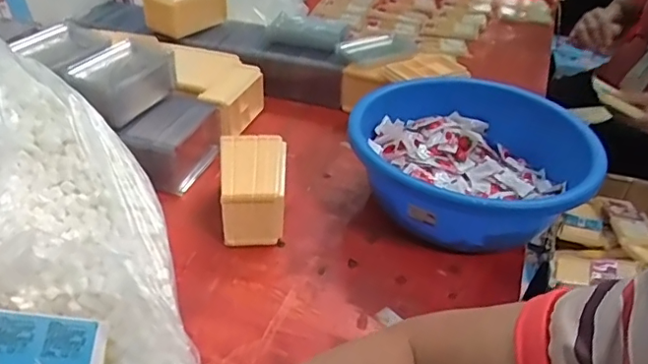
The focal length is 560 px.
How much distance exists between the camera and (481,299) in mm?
663

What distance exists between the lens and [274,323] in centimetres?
60.8

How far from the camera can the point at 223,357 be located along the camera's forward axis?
570 mm

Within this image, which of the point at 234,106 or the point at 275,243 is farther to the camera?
the point at 234,106

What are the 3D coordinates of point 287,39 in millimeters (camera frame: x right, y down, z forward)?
(-68, -263, 1026)

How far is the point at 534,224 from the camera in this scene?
643 mm

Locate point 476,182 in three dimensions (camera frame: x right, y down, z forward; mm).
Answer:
(217, 1, 794)

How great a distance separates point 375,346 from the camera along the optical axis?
1.102 ft

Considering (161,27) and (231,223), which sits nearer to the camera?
(231,223)

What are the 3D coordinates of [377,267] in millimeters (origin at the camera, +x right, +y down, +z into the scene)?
(65, 104, 677)

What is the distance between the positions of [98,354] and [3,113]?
0.28 metres

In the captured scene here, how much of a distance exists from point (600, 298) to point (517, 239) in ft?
1.30

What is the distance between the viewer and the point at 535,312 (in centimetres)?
30.3

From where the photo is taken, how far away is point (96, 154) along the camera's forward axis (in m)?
0.59

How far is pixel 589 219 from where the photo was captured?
1.02m

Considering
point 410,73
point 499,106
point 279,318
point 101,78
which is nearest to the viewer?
point 279,318

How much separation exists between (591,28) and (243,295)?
0.97 meters

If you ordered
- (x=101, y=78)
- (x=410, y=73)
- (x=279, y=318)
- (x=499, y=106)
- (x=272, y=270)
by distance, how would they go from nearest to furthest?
(x=279, y=318) → (x=272, y=270) → (x=101, y=78) → (x=499, y=106) → (x=410, y=73)

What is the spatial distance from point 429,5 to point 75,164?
1111mm

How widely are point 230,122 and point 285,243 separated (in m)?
0.26

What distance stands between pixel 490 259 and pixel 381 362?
412mm

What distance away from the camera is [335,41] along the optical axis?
97.6cm
